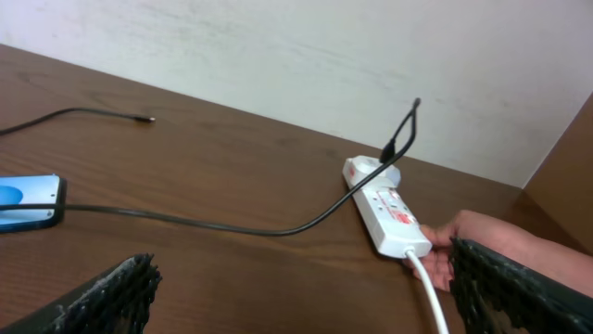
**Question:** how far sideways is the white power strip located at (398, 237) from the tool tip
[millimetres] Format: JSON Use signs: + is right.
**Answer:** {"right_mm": 110}

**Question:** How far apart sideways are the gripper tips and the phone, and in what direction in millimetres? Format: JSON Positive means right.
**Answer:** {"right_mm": -248}

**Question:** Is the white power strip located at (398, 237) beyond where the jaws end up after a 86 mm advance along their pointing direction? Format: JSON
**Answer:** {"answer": true}

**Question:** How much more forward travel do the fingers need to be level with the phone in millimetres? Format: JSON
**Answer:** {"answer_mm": 180}

